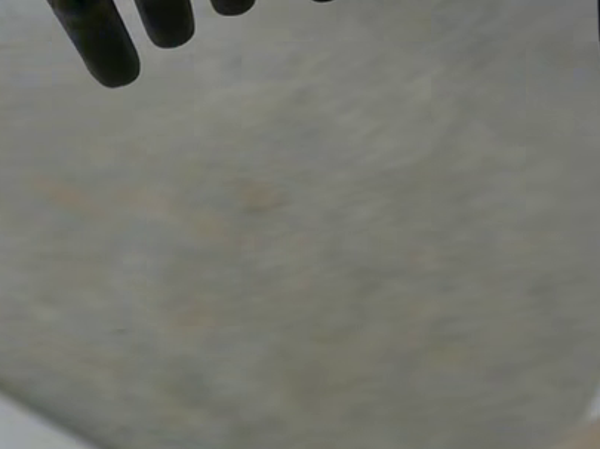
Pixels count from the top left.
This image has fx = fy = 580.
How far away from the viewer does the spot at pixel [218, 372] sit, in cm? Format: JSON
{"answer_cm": 62.0}
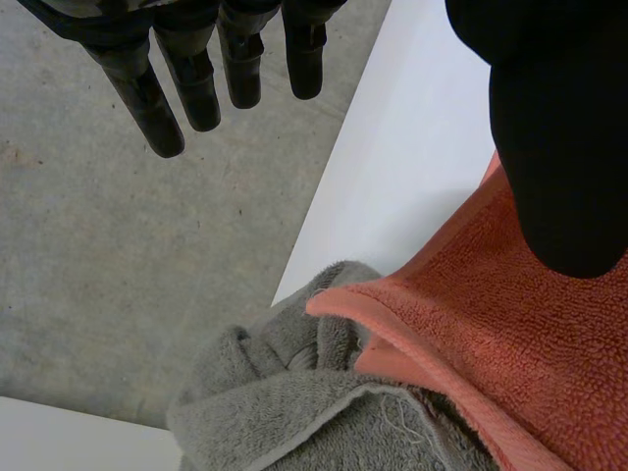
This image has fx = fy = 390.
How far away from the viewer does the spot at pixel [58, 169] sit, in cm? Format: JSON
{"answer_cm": 52.5}
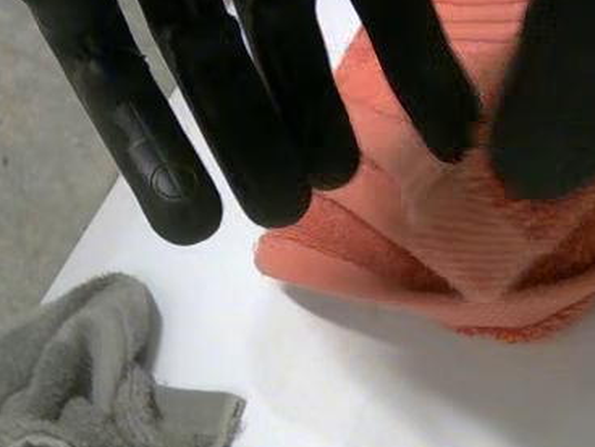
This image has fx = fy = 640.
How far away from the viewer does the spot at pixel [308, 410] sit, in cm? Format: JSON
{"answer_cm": 22.9}
